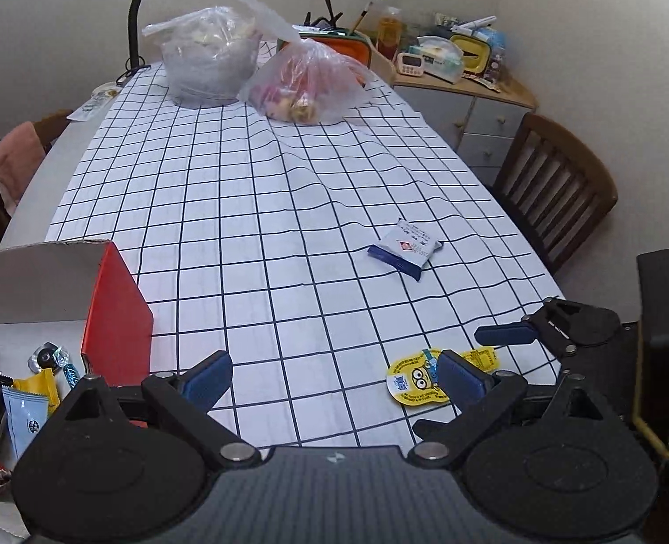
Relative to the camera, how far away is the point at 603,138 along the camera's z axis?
0.667 metres

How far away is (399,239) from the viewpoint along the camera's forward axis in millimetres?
365

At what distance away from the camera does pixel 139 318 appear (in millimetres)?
246

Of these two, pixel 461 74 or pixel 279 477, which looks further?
pixel 461 74

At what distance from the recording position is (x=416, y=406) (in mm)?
265

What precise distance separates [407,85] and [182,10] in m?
0.669

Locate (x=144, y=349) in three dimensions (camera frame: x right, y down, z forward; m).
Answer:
(-0.164, 0.066, 0.246)

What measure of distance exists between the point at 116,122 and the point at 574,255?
4.180ft

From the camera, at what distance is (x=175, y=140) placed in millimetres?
476

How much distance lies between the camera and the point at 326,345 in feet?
0.964

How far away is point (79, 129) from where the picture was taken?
1.623 feet

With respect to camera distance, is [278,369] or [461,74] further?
[461,74]

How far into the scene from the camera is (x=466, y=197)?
471 millimetres

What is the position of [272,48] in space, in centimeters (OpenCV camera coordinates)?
(-14.2, -51.3, 62.5)

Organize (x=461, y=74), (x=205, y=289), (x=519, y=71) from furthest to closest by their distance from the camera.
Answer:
(x=519, y=71) > (x=461, y=74) > (x=205, y=289)

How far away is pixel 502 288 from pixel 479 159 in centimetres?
82.3

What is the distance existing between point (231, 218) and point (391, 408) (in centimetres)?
27.4
